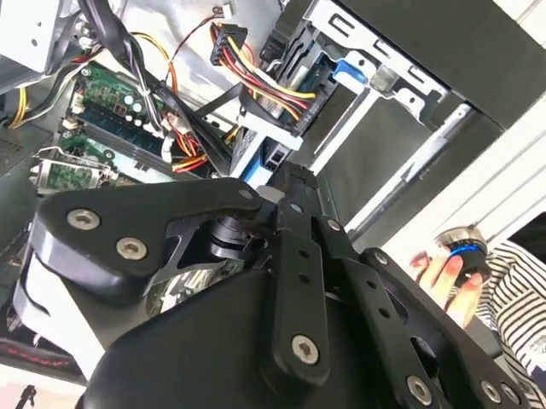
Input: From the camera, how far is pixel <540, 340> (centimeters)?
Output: Seen from the camera, pixel <540, 340> lies at a depth of 59.7 cm.
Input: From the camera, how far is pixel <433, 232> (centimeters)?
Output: Seen from the camera, pixel <433, 232> lies at a depth of 44.3 cm.
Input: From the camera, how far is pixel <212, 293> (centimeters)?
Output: Seen from the camera, pixel <212, 293> lies at a depth of 7.4 cm.
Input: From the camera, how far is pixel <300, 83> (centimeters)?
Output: Seen from the camera, pixel <300, 83> lies at a depth of 18.8 cm.
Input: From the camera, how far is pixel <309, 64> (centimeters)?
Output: Seen from the camera, pixel <309, 64> lies at a depth of 18.3 cm.
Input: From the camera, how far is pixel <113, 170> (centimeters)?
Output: Seen from the camera, pixel <113, 170> lies at a depth of 36.6 cm.
